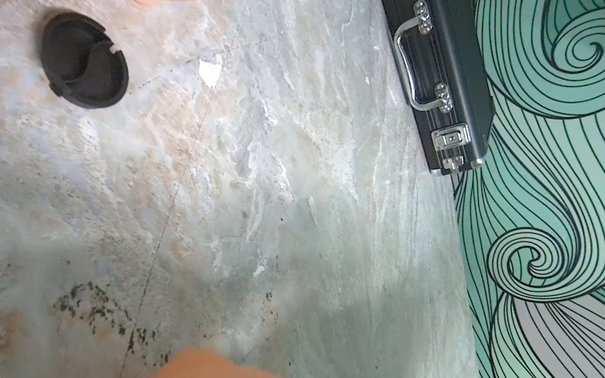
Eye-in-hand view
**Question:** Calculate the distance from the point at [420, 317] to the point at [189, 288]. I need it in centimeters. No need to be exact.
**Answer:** About 33 centimetres.

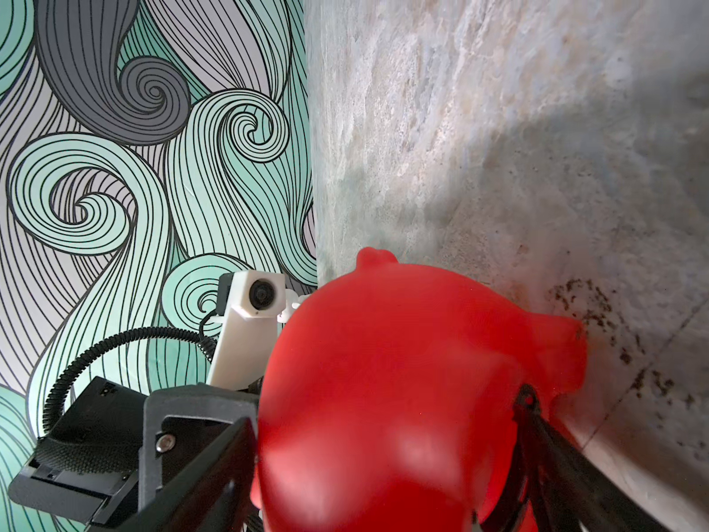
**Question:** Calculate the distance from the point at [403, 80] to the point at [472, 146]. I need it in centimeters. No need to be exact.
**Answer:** About 9 centimetres.

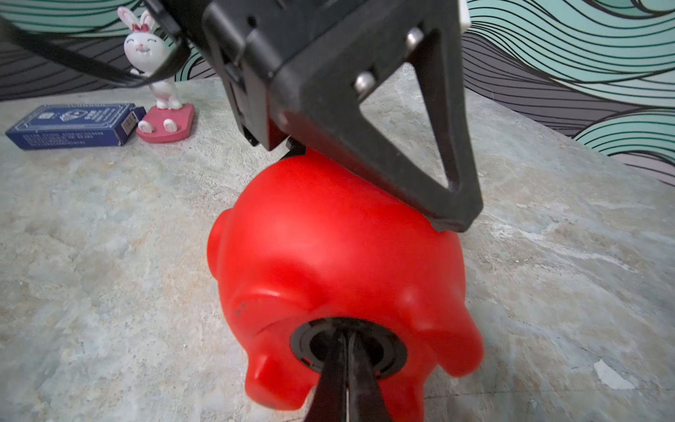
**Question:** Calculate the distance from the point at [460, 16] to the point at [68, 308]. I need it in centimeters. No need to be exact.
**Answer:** About 25 centimetres.

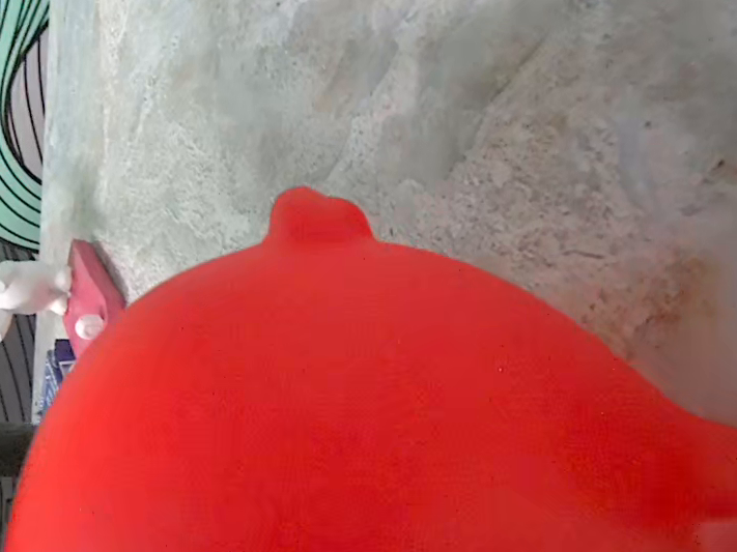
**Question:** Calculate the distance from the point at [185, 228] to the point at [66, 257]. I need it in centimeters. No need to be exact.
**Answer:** About 18 centimetres.

